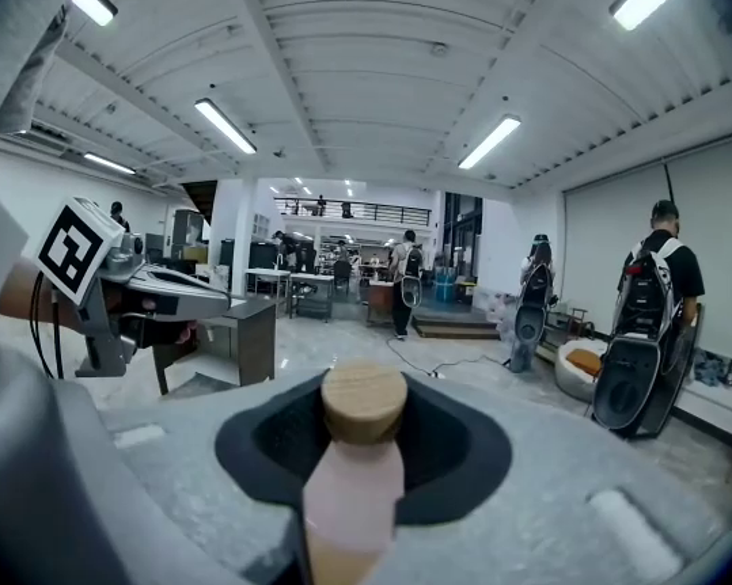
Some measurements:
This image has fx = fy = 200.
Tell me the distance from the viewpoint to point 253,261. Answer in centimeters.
I'd say 387.0 cm.
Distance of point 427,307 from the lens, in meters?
4.514 m, roughly.
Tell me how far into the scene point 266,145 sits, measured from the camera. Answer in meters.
About 2.699 m.
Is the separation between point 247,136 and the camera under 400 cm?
yes
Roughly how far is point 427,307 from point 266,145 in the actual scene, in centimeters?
The distance is about 449.2 cm.
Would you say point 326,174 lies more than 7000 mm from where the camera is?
no
